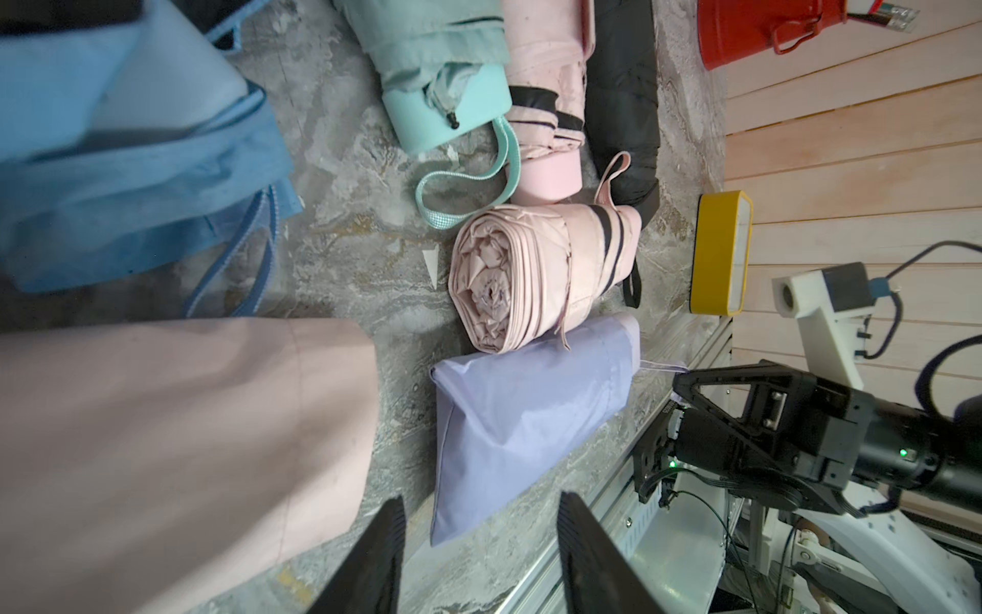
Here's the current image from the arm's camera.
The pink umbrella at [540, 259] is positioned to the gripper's right.
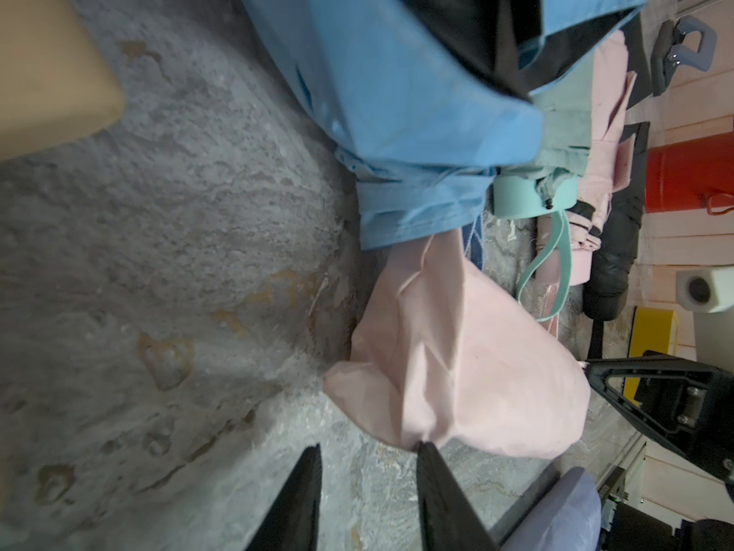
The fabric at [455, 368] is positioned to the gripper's right.
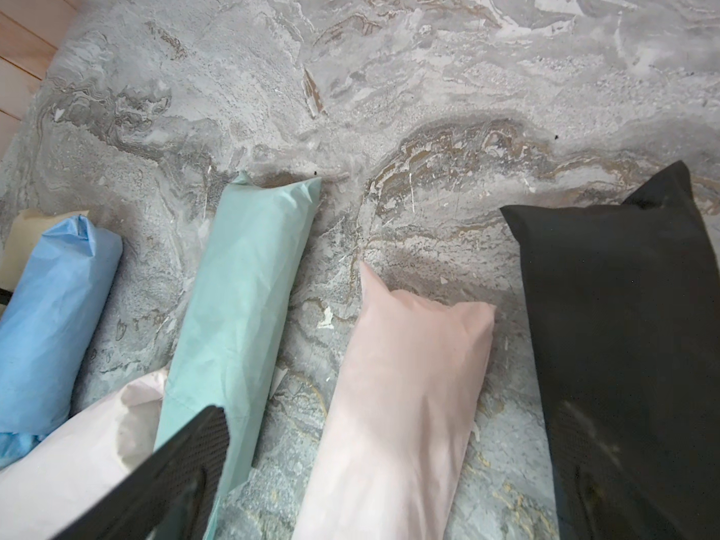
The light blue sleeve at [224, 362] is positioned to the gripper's left.
